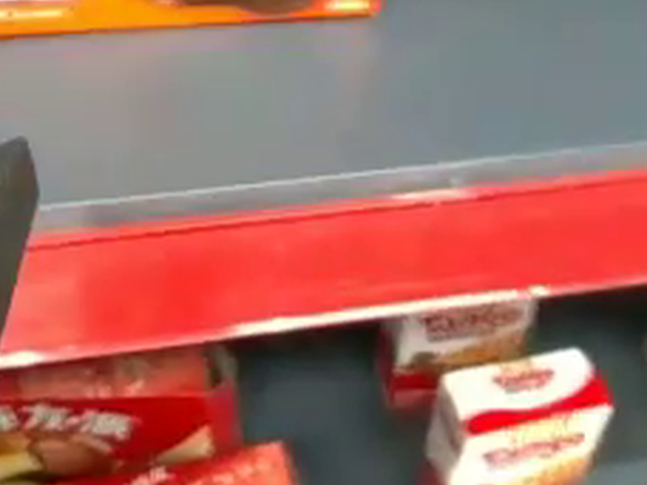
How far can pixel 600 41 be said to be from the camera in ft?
1.19

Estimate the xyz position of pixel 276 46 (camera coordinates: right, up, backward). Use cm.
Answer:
(-1.8, 7.5, -35.4)

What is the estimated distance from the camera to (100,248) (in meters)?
0.29

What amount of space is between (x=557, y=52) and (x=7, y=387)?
39.6cm

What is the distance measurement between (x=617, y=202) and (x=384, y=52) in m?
0.10

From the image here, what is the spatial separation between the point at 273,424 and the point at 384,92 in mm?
417

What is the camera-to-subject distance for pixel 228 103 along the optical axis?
1.076 ft

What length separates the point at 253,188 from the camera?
0.974 ft

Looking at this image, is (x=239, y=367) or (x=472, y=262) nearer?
(x=472, y=262)

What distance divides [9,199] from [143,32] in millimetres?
255

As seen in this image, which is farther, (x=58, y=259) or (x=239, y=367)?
(x=239, y=367)

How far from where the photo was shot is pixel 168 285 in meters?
0.30

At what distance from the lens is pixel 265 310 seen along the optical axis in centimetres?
31.2

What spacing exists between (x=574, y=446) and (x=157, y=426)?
271mm

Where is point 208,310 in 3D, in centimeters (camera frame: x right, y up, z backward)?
(-3.7, -2.2, -30.7)

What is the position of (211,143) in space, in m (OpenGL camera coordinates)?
(-0.037, 0.034, -0.312)

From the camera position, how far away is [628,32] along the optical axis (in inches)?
14.42

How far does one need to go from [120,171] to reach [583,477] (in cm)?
50.1

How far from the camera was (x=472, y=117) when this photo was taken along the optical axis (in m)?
0.33

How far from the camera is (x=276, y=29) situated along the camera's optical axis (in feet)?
1.19
